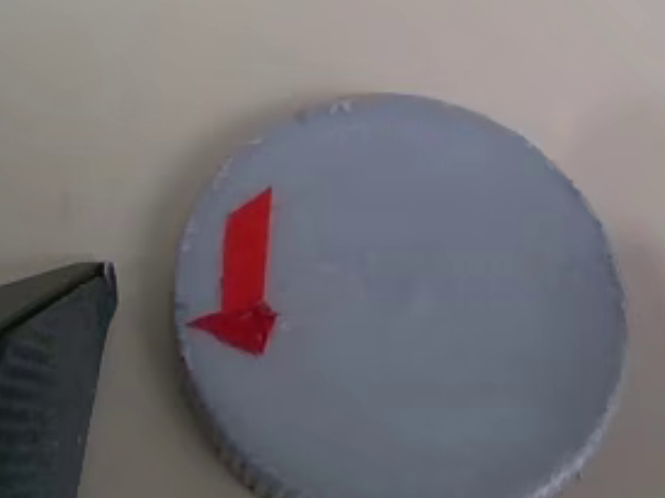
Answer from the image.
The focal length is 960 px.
> What's the z-distance of the spot at (656,159) from the camera?
A: 4.8 inches
B: 2.5 inches
C: 16.9 inches
D: 9.0 inches
A
> What's the camera depth reading for the lid seen at (399,319)?
A: 6.9 inches
B: 2.0 inches
C: 3.7 inches
D: 12.8 inches
C
> I'd like the distance from the camera to the spot at (462,302).
A: 3.8 inches
B: 9.9 inches
C: 6.1 inches
D: 16.1 inches
A
> Report the point-to-point distance between the spot at (319,159) and the spot at (355,317).
0.7 inches
